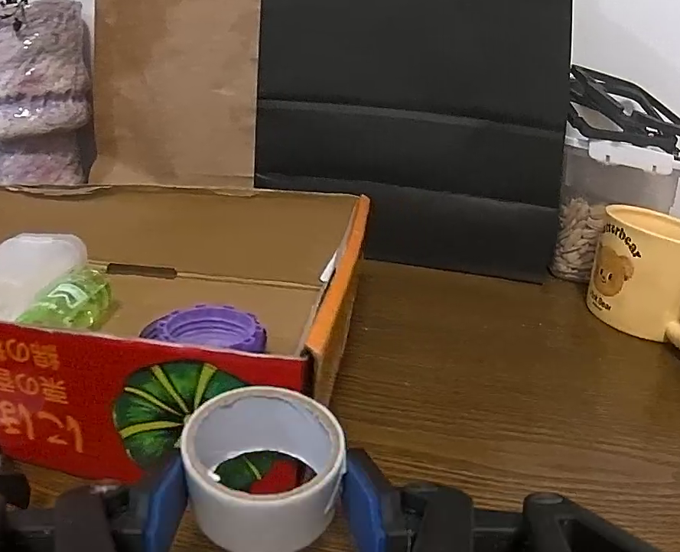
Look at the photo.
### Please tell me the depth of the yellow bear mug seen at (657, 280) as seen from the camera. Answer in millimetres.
359 millimetres

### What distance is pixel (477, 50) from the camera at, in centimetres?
41.6 centimetres

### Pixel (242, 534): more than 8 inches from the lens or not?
No

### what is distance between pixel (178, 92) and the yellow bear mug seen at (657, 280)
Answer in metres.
0.450 metres

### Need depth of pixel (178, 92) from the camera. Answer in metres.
0.520 metres

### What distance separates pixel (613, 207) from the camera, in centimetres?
41.6 centimetres

